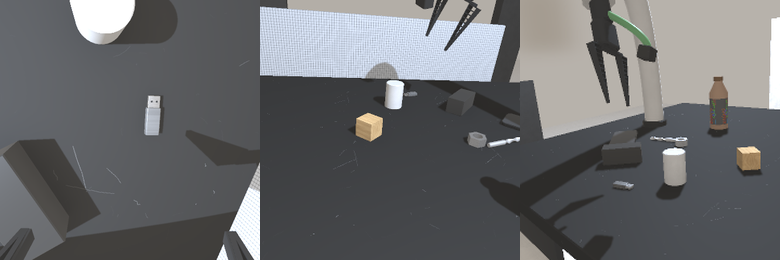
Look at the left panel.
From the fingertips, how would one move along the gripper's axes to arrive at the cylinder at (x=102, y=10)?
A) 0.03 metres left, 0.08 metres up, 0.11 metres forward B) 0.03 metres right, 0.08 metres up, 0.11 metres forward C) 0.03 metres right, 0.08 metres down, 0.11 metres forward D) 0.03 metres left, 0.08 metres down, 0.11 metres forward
A) 0.03 metres left, 0.08 metres up, 0.11 metres forward
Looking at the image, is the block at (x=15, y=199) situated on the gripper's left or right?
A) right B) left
B) left
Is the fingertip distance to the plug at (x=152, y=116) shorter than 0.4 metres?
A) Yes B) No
A) Yes
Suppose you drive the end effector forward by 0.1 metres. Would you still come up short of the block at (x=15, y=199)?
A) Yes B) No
B) No
